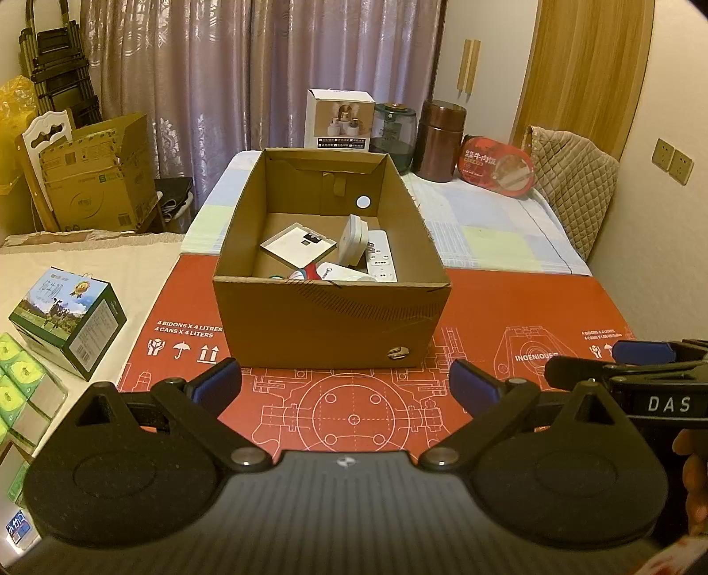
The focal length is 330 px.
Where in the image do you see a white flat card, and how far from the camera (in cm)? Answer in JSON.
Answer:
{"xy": [299, 245], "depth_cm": 51.8}

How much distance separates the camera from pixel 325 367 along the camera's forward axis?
352 mm

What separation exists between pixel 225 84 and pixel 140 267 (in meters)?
1.053

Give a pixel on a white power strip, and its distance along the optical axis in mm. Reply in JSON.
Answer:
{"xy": [382, 260], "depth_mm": 484}

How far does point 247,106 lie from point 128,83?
0.698 meters

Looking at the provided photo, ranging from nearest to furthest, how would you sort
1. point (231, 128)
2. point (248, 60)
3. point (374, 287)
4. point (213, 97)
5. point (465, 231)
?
point (374, 287) < point (465, 231) < point (248, 60) < point (213, 97) < point (231, 128)

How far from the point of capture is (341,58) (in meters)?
1.287

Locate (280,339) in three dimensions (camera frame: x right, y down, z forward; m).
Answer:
(-0.064, 0.056, 0.315)

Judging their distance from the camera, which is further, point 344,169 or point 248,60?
point 248,60

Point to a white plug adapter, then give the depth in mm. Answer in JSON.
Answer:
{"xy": [352, 238], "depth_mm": 451}

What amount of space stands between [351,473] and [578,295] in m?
0.616

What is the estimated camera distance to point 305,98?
1425mm

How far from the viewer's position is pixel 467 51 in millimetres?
950

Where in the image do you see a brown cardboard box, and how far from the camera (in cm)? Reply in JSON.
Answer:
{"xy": [328, 318], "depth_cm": 30.0}

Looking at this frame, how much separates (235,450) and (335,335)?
0.842ft

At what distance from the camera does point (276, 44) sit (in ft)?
3.950

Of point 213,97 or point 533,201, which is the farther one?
point 213,97

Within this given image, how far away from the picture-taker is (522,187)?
736mm

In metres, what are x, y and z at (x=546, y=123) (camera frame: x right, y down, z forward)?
(0.583, -0.461, 0.757)

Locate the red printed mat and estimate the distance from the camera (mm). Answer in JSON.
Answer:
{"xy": [531, 309], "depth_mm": 463}

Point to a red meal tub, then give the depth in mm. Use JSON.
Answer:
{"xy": [496, 170], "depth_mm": 748}

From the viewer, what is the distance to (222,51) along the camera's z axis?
47.87 inches

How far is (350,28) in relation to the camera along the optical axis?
1193 millimetres
